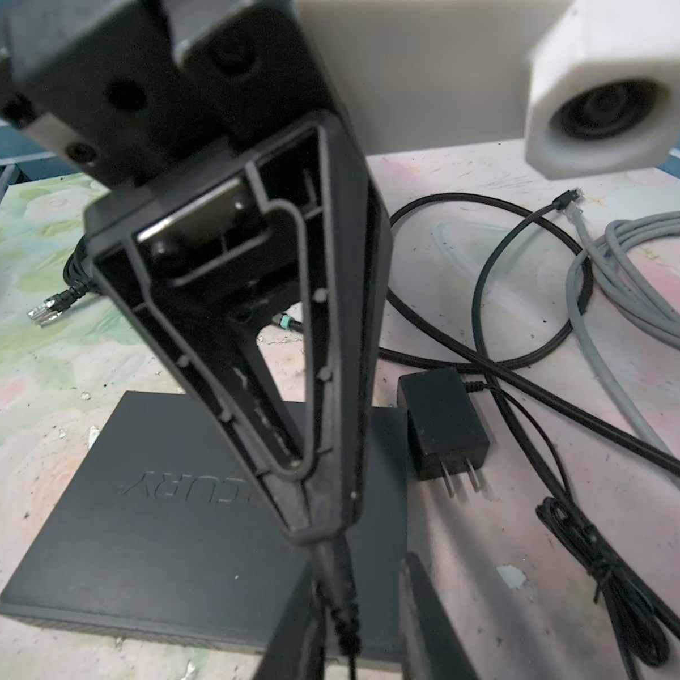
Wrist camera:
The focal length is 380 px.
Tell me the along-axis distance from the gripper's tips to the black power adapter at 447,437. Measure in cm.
9.0 cm.
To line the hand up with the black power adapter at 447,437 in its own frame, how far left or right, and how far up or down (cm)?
The gripper should go 4.7 cm right and 3.2 cm down.
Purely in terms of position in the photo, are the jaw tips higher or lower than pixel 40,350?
The jaw tips are lower in the photo.
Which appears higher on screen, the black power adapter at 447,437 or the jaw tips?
The black power adapter at 447,437 is higher in the frame.
